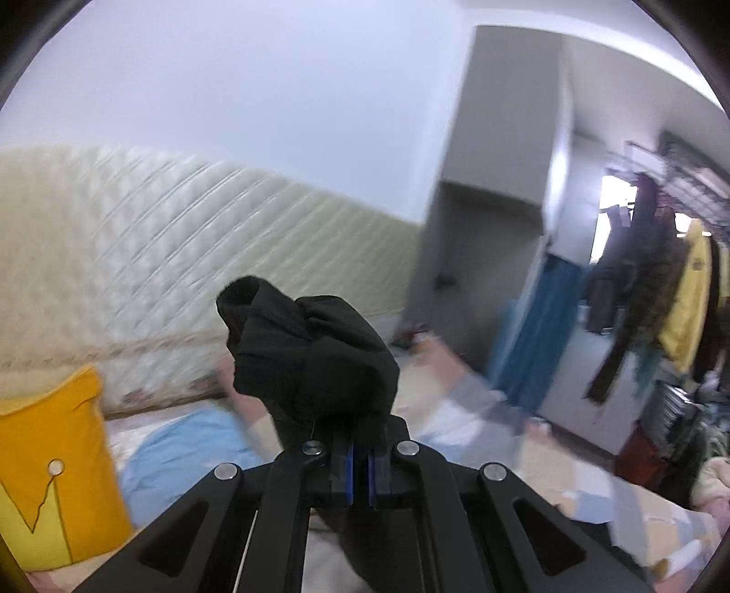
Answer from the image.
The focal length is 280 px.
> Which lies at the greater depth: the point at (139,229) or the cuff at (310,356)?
point at (139,229)
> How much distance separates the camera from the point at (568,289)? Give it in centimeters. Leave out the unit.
162.6
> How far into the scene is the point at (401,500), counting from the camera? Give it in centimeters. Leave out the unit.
6.3
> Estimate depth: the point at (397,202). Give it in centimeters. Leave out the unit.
104.2
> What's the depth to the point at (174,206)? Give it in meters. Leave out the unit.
0.390
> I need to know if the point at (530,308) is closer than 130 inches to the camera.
Yes
